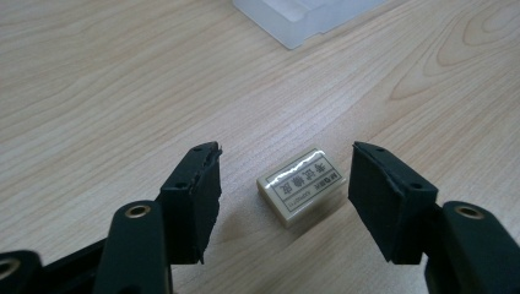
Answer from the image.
Q: Give an estimate of the overall length of the small cream-coloured eraser seen at 301,183. Use inches.
A: 1.3
Q: Checking: how far is the small cream-coloured eraser seen at 301,183 from my camera right now? Use inches.
A: 4.5
Q: How far should the jaws open to grab the small cream-coloured eraser seen at 301,183? Use inches.
A: 0.9
